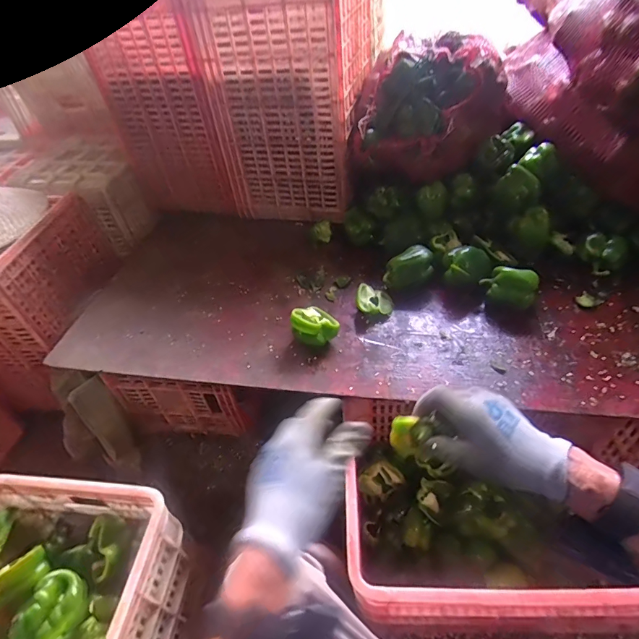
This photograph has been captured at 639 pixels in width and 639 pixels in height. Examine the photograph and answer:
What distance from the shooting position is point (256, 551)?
29.2cm

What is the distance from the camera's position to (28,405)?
106.3 centimetres

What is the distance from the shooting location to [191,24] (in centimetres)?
83.7

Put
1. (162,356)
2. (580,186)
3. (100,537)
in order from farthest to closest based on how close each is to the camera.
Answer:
(580,186)
(162,356)
(100,537)

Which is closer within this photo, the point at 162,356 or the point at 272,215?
the point at 162,356

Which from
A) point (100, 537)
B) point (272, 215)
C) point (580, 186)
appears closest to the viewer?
point (100, 537)

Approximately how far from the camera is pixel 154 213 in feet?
3.700

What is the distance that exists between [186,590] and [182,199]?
891 mm

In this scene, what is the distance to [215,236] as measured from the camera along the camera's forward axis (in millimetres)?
1027

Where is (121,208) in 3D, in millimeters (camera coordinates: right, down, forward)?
(-521, -291, 1068)

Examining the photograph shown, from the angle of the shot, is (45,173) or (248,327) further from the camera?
(45,173)

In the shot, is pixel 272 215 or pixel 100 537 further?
pixel 272 215

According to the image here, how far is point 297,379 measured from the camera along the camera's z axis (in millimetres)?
712

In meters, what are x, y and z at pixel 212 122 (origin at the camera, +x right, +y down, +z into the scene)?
(-0.249, -0.457, 0.943)

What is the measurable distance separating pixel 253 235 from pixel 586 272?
0.743 m

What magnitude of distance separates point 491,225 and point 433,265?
0.192m

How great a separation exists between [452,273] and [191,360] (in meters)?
0.525

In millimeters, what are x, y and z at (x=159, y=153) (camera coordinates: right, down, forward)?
(-407, -421, 1032)

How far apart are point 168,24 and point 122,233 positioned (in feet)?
1.648

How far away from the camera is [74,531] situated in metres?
0.767

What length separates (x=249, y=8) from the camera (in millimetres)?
796

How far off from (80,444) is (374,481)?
662 mm

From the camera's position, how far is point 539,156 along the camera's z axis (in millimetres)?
844
